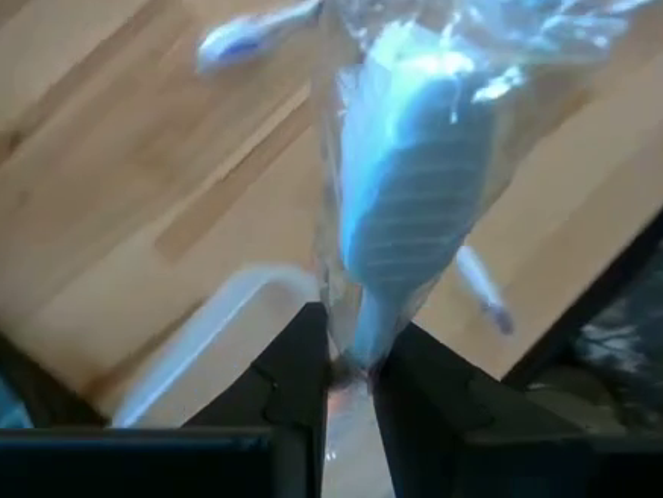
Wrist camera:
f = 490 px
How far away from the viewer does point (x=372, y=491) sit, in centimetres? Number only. 30.5
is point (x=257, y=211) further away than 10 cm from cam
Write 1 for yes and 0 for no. 1
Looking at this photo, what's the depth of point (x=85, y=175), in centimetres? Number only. 23.9
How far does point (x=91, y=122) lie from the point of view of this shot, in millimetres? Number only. 235
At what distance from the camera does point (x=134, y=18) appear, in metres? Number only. 0.233
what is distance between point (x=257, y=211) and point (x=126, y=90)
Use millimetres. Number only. 92
